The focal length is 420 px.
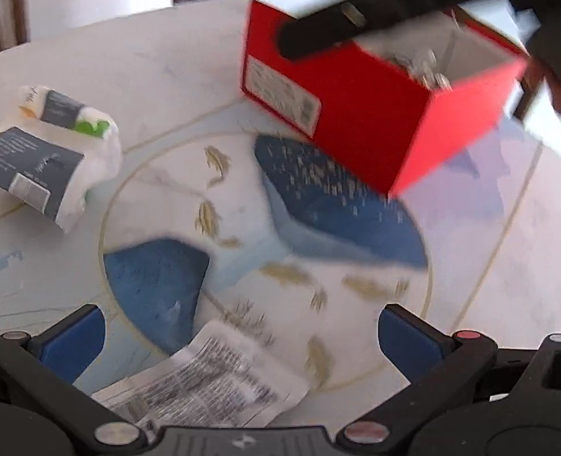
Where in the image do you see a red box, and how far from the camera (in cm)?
(366,101), 32.9 cm

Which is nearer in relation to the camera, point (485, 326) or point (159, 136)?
point (485, 326)

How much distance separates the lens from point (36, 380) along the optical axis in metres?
0.070

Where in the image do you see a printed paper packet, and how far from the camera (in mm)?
[201,380], 209 mm

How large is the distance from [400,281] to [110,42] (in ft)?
1.496

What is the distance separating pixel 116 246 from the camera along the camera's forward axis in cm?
27.8

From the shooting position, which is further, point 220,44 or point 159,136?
point 220,44

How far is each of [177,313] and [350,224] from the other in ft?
0.502

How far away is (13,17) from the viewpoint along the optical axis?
2.782 feet

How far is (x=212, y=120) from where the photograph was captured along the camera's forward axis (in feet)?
1.306

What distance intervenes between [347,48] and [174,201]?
0.603 feet

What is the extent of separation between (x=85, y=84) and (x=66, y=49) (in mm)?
109

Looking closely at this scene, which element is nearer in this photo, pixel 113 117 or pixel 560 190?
pixel 113 117

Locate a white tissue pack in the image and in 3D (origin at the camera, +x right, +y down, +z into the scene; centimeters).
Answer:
[54, 158], at (-14.8, -4.5, 24.9)

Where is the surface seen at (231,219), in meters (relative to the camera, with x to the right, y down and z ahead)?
(-0.036, -0.007, 0.315)

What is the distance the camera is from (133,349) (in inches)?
9.06

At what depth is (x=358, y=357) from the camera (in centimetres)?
25.4

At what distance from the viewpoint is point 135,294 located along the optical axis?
256 millimetres

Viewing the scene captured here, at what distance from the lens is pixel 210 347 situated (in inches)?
9.07

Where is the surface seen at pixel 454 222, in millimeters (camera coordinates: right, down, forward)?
(156, -3, 358)
